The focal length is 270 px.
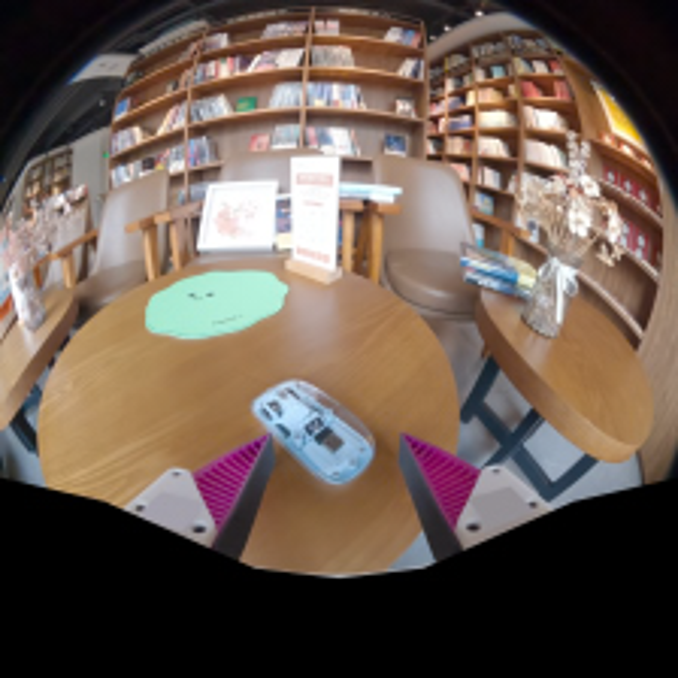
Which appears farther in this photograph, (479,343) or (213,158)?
(213,158)

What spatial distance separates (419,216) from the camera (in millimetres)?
995

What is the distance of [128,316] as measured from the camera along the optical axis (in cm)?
34.4

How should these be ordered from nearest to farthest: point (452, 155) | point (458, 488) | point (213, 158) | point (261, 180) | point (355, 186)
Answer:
point (458, 488) < point (355, 186) < point (261, 180) < point (213, 158) < point (452, 155)

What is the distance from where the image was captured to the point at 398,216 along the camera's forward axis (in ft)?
3.227

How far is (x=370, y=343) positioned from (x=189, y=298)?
0.309m

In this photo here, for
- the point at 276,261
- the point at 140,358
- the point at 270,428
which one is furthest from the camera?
the point at 276,261

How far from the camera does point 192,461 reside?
0.588 feet

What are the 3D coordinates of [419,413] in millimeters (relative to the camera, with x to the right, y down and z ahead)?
(77, 72, 239)

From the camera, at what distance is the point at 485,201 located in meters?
2.378

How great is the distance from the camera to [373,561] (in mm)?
129

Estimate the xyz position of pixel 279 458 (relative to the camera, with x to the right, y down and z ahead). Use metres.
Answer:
(-0.048, 0.097, 0.195)

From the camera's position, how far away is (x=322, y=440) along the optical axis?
0.657ft

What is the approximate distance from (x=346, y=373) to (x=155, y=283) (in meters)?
0.451

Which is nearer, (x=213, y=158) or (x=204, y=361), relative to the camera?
(x=204, y=361)

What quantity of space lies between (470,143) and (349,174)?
1960 millimetres

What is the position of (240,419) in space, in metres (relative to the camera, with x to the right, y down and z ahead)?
(-0.090, 0.074, 0.222)

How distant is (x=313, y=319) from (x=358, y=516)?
10.09 inches

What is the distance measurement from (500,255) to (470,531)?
687mm

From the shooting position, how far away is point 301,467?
19.0 cm

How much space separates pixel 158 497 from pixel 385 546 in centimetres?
14.9

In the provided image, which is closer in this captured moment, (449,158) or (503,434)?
(503,434)

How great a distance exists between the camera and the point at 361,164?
181.0cm
